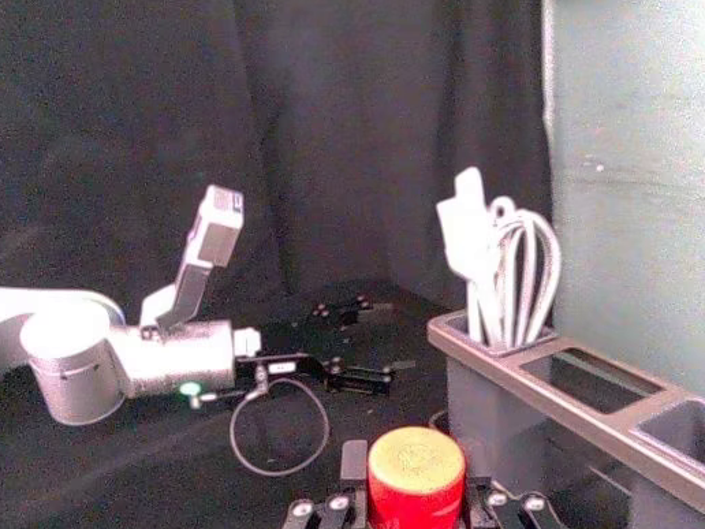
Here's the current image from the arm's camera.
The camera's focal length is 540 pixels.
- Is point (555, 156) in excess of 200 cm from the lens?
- No
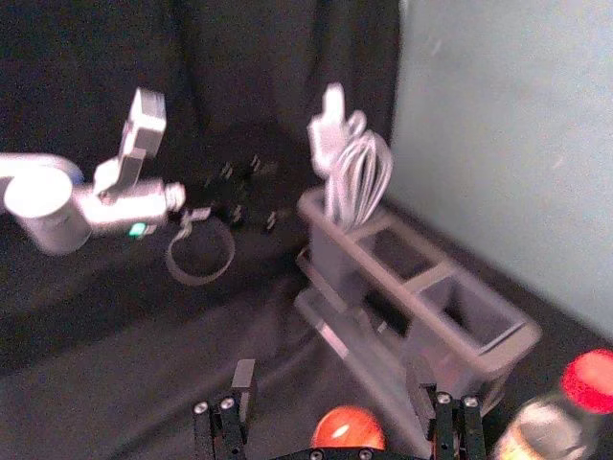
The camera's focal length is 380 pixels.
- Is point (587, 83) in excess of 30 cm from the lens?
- Yes
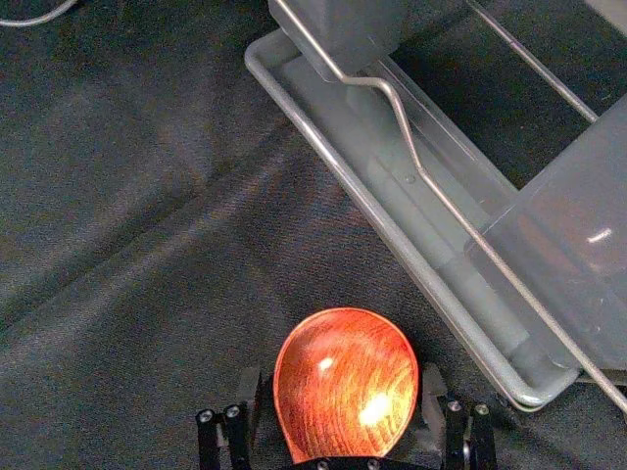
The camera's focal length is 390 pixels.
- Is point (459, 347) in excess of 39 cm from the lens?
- No
